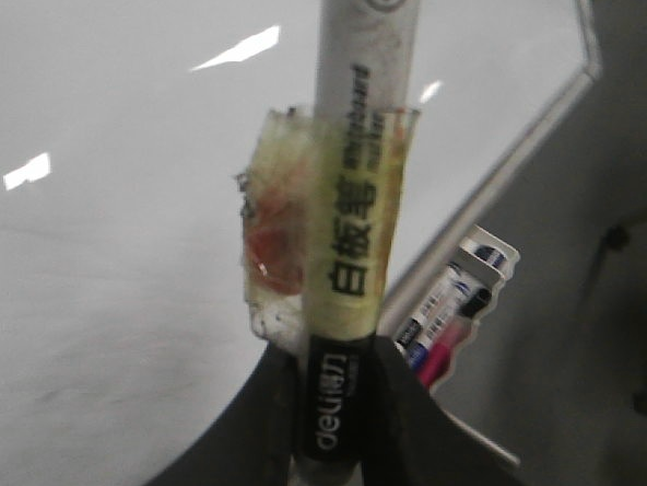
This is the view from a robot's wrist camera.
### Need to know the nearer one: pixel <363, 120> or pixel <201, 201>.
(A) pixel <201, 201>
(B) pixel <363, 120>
B

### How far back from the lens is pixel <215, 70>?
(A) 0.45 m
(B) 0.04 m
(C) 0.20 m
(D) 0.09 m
C

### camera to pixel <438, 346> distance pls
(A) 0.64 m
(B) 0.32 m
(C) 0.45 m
C

